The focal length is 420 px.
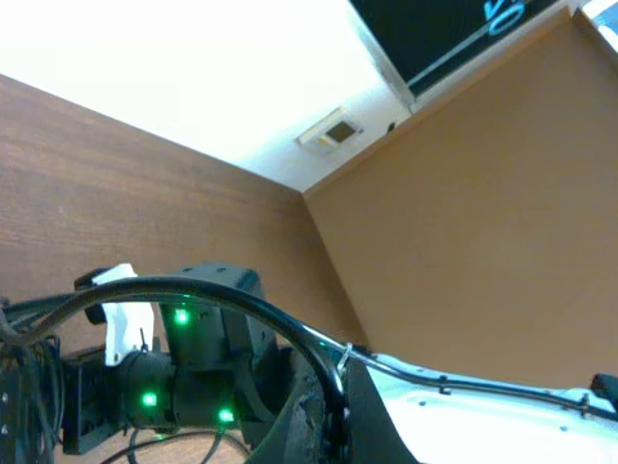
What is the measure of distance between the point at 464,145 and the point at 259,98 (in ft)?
1.641

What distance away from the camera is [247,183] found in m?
0.933

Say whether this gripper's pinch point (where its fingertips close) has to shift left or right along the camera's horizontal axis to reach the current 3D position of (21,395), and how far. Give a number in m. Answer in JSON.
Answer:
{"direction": "left", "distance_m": 0.196}

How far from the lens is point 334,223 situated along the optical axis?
1119 mm

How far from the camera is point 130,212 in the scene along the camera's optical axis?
602 mm

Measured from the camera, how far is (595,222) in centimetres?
79.3

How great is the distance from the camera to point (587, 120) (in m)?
0.830

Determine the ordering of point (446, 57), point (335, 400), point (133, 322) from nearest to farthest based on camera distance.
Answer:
1. point (335, 400)
2. point (133, 322)
3. point (446, 57)

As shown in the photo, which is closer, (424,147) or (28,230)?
(28,230)

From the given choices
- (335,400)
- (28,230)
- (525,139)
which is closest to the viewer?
(335,400)

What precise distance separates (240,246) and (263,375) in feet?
1.646

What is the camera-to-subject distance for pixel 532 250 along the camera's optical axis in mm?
849

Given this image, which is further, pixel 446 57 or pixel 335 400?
pixel 446 57

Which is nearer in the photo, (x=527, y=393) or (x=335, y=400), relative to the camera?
(x=335, y=400)

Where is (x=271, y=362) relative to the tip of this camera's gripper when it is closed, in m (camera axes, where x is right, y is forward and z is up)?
(-0.034, 0.208, -0.060)

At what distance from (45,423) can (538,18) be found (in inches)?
44.65

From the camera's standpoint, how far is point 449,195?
3.170 feet

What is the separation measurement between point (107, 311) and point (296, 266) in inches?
23.64

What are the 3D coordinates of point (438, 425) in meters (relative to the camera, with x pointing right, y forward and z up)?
(0.088, 0.274, -0.131)

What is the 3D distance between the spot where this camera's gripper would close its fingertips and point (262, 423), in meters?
0.221

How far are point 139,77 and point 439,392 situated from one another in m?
0.595

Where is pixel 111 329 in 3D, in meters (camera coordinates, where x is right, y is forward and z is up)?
(-0.150, 0.332, -0.074)

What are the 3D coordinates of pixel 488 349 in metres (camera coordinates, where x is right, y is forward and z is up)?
(0.386, 0.864, -0.253)

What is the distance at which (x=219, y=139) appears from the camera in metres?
0.833

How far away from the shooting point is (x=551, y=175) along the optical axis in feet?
2.796

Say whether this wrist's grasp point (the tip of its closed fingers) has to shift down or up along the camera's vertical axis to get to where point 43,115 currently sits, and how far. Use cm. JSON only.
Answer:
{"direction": "up", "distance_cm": 18.4}

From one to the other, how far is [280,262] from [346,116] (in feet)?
1.186
